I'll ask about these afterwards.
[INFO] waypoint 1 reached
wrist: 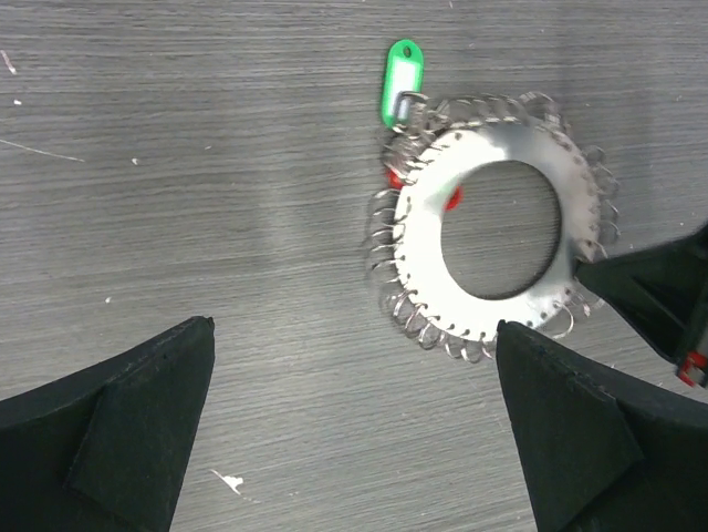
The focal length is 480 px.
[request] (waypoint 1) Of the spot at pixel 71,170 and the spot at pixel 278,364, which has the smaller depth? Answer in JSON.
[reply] {"value": "spot at pixel 71,170"}
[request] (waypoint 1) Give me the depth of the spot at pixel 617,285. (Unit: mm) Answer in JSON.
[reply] {"value_mm": 278}
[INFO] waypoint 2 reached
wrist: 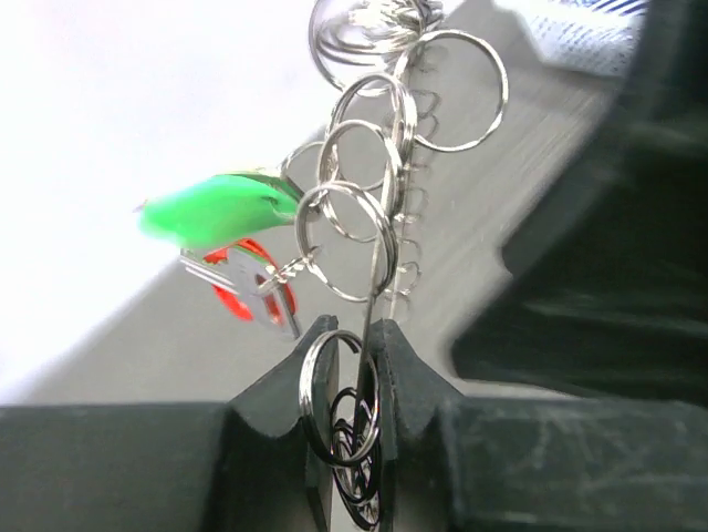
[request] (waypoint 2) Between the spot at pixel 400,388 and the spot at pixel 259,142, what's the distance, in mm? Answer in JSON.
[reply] {"value_mm": 652}
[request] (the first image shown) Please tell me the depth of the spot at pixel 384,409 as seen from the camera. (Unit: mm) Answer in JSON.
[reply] {"value_mm": 299}
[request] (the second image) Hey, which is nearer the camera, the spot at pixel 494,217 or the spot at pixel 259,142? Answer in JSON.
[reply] {"value": "spot at pixel 494,217"}
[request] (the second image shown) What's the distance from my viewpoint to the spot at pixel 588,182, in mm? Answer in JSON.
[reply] {"value_mm": 101}
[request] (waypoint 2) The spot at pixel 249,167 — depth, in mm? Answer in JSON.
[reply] {"value_mm": 699}
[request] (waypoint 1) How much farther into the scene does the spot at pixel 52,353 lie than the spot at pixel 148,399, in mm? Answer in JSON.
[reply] {"value_mm": 144}
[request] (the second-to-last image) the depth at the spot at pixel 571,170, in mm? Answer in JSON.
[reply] {"value_mm": 303}
